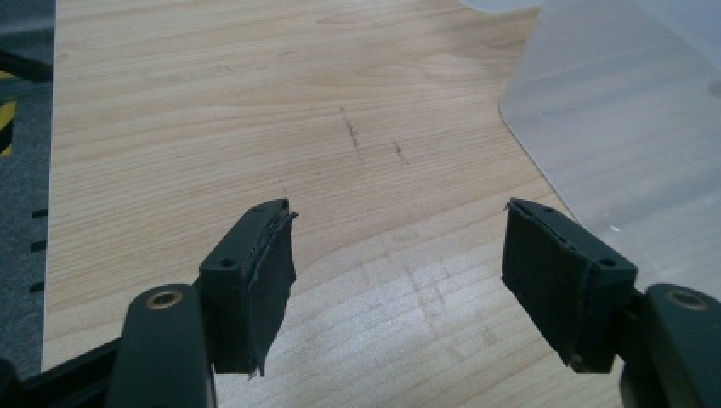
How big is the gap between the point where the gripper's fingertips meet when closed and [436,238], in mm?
67

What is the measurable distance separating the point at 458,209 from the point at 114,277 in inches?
6.24

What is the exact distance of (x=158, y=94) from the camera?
21.0 centimetres

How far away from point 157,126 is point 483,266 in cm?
18.3

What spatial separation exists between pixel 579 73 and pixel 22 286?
0.979 metres

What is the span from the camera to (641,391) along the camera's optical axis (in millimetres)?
61

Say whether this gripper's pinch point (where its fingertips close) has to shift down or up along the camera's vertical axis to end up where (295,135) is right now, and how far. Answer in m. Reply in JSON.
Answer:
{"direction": "up", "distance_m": 0.045}

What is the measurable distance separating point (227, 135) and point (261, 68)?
2.11 inches

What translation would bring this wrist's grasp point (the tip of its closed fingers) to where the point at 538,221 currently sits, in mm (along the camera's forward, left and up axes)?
(-27, -32, 3)

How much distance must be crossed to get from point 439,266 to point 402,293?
0.072 feet

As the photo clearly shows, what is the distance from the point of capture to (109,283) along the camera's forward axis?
156 millimetres

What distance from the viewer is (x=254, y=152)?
19.4 cm

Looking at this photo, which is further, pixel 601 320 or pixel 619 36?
pixel 619 36

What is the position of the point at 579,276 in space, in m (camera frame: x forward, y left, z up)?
(0.071, -0.042, -0.014)

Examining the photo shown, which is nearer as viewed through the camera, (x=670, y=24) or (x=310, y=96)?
(x=670, y=24)

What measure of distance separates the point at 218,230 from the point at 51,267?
0.070m

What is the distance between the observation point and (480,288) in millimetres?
163

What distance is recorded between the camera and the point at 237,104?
0.686 ft

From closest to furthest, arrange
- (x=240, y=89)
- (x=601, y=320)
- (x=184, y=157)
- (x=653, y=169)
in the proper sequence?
(x=601, y=320), (x=653, y=169), (x=184, y=157), (x=240, y=89)

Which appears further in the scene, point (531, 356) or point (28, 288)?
point (28, 288)

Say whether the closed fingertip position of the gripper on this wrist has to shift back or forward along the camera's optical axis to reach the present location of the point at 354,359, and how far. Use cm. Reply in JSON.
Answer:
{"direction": "forward", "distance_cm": 3.3}

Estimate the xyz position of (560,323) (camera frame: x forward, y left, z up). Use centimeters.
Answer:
(7.8, -4.2, -2.6)

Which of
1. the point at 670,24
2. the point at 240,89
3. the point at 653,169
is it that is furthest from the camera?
the point at 240,89

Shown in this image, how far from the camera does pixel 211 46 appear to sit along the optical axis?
0.760ft

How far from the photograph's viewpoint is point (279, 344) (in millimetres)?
147

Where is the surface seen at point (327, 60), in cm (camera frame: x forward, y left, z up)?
(23.1, 2.1, 9.0)

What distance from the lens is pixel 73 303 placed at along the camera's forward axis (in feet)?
0.494
